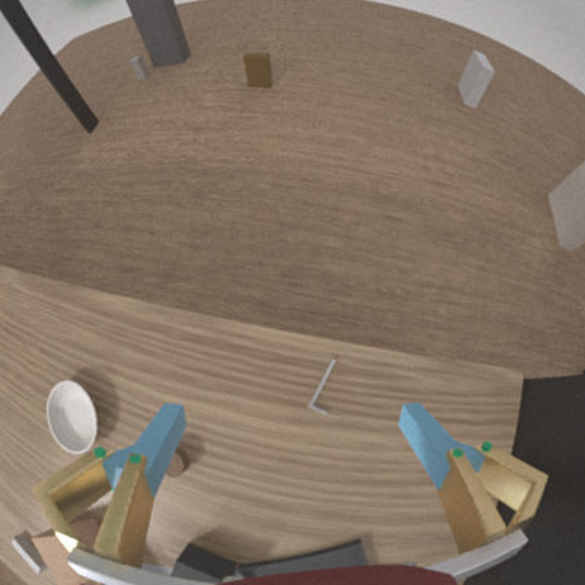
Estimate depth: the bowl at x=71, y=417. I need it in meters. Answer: 0.280 m from the camera.
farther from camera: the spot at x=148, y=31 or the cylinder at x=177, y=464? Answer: the spot at x=148, y=31
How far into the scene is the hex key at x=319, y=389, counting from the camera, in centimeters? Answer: 29.2 cm.
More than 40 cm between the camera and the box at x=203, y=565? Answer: No
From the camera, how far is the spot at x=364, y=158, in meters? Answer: Approximately 1.308 m.
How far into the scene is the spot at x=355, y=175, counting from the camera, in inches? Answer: Depth: 50.3 in.
